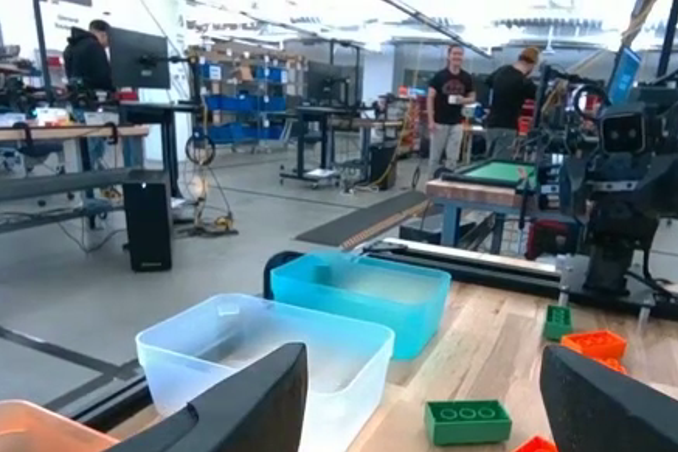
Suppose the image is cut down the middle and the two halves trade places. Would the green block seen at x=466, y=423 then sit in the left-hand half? Yes
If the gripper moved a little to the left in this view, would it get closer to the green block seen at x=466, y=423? No
